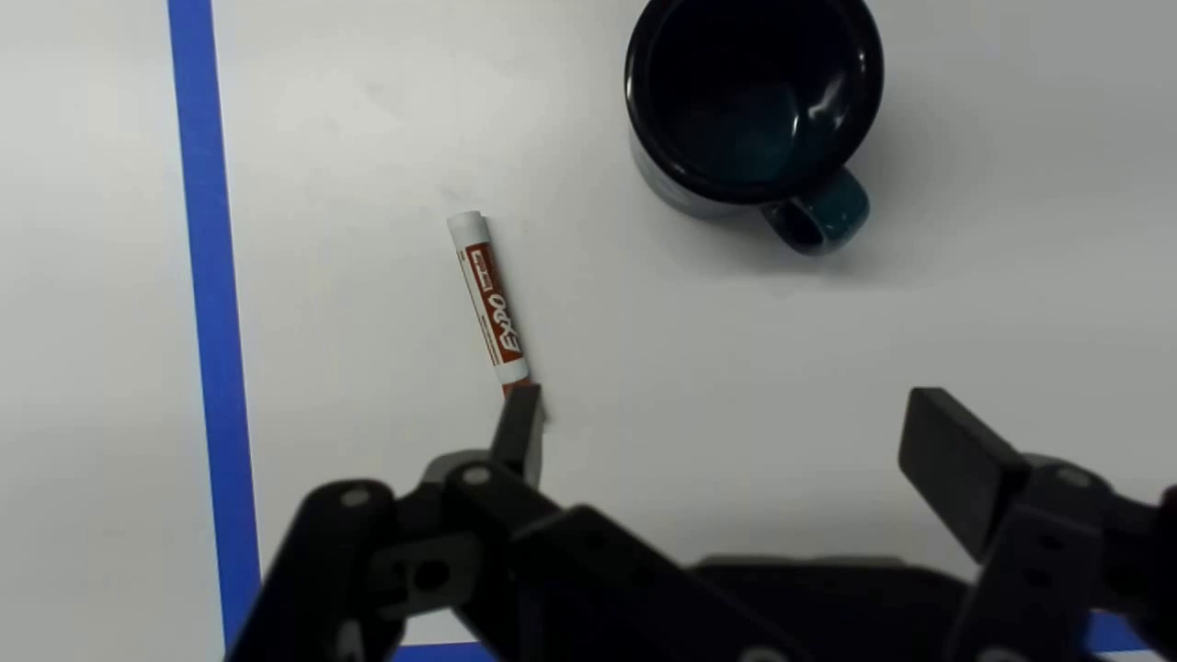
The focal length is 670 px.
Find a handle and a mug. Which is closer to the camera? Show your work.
Handle: pixel (815, 219), depth ≈ 28.8 cm
Mug: pixel (754, 72), depth ≈ 34.6 cm
Comparison: 28.8 < 34.6
Closer: handle
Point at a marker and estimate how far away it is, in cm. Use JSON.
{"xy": [467, 223], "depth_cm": 36.6}
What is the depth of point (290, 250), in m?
0.376
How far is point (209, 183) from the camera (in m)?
0.374
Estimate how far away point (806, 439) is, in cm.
38.0
